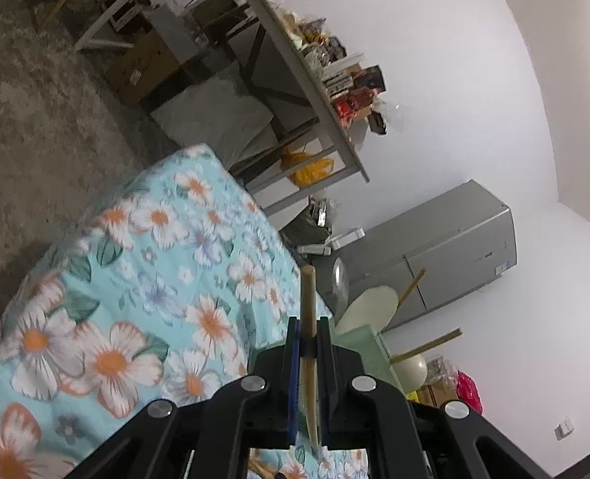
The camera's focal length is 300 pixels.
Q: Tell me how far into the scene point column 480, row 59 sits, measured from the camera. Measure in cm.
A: It's 182.1 centimeters away.
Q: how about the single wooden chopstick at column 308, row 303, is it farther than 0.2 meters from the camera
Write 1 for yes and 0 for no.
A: 0
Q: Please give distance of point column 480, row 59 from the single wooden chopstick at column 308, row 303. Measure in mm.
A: It's about 2769 millimeters.
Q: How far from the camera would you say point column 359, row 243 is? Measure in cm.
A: 243.1 centimeters.
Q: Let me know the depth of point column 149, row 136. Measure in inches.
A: Maybe 46.5 inches.
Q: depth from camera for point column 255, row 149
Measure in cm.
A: About 156.7 centimeters.
